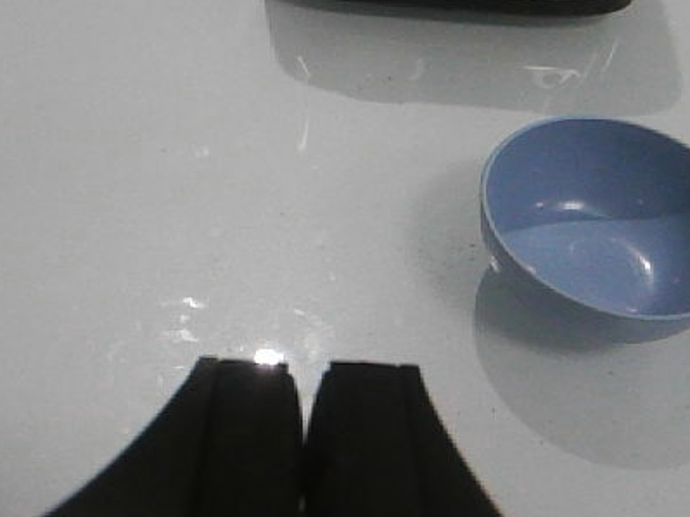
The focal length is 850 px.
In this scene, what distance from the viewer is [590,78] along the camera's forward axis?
1.905ft

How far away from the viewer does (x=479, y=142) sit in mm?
535

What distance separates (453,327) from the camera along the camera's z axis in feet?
1.460

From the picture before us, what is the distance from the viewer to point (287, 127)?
531 mm

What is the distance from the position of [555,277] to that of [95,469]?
0.841 ft

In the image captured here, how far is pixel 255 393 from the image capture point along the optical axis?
4.21 inches

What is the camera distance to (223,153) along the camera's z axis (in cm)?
51.3

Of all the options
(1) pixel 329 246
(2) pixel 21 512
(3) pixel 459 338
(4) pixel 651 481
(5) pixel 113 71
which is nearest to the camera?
(2) pixel 21 512

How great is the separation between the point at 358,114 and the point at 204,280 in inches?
6.38

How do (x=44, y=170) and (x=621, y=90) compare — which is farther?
(x=621, y=90)

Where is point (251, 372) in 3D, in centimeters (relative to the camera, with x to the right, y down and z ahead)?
(-1.2, 1.5, 11.2)

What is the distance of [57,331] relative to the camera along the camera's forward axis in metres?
0.425

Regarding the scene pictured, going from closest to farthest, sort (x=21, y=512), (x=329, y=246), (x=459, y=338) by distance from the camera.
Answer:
(x=21, y=512) → (x=459, y=338) → (x=329, y=246)

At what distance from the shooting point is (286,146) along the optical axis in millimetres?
520

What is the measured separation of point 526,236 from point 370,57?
0.179 m

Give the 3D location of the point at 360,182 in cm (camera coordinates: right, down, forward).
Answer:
(0.9, -4.6, 50.6)

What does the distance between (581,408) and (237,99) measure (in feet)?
0.927

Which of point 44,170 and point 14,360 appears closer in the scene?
point 14,360

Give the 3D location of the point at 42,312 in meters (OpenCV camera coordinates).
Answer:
(-0.155, 0.028, 0.432)

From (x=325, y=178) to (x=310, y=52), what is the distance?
0.395ft

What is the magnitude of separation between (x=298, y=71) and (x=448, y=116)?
10.5 centimetres

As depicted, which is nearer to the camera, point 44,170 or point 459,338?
point 459,338

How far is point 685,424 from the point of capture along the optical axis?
1.380 ft
